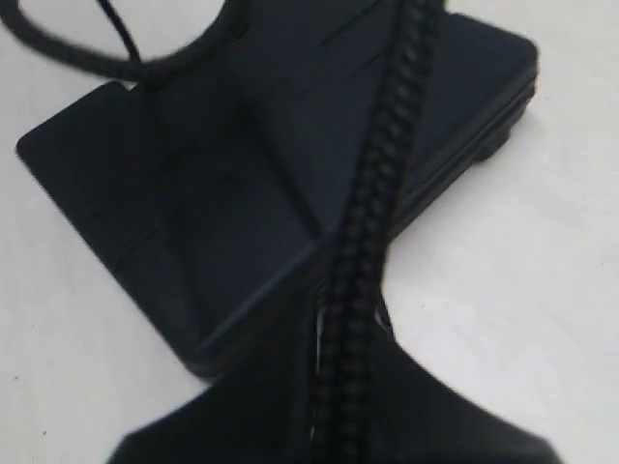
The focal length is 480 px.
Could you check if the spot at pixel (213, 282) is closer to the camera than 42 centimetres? yes
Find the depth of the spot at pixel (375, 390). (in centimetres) 7.1
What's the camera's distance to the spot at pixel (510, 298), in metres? 0.260
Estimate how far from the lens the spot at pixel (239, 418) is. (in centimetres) 6.2
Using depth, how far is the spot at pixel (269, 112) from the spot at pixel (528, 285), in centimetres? 17.6
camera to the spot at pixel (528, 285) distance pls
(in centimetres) 26.2
